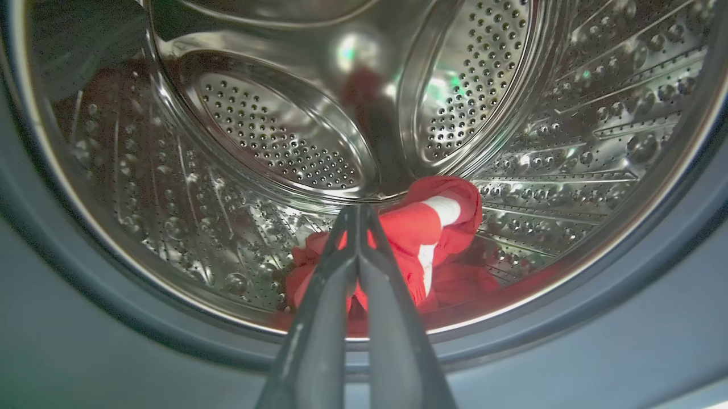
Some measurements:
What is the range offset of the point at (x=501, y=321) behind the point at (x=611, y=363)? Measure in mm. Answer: roughly 61 millimetres
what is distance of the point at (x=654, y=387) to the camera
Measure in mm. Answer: roughly 138 millimetres
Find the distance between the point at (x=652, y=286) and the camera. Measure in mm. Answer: roughly 160 millimetres
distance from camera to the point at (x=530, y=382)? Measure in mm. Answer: roughly 182 millimetres
